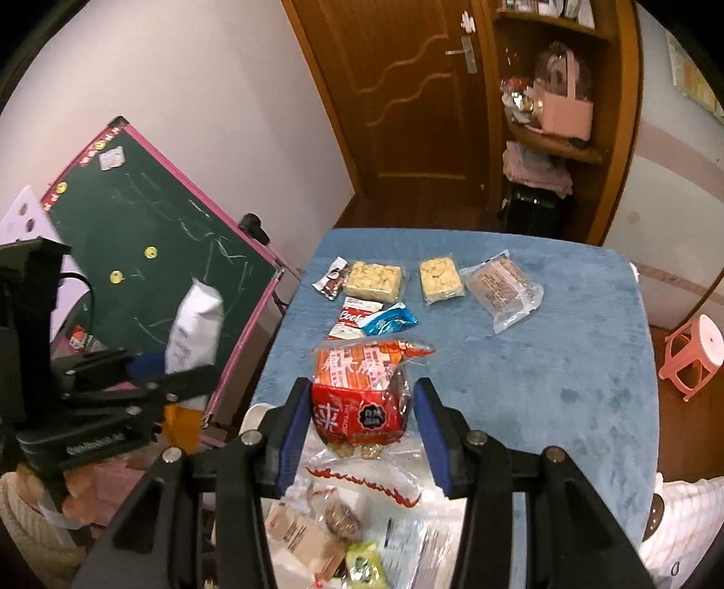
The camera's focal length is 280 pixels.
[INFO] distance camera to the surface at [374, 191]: 167.3 cm
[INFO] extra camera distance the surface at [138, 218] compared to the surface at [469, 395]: 12.0 cm
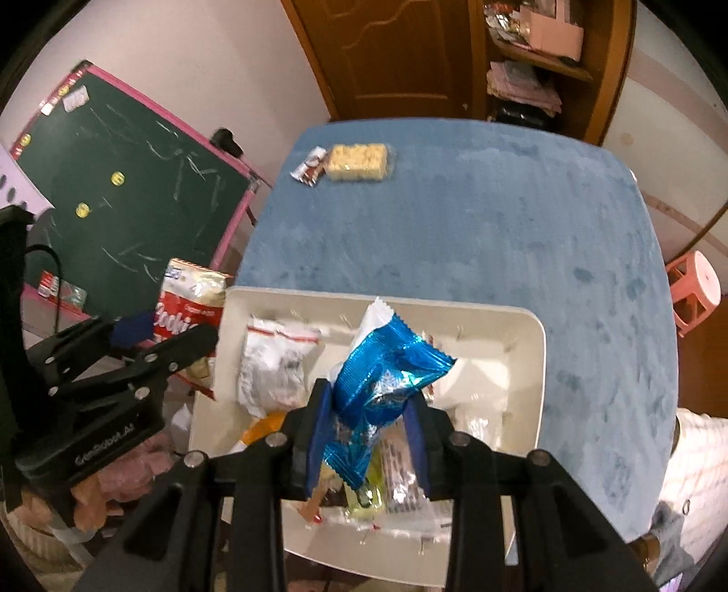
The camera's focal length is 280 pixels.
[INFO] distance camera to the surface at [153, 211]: 45.2 cm
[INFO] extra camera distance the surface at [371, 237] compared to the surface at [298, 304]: 6.9 cm
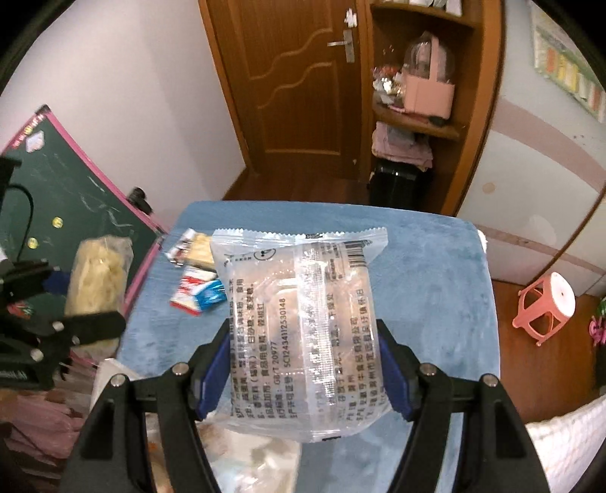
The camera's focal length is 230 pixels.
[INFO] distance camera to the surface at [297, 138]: 136.9 cm
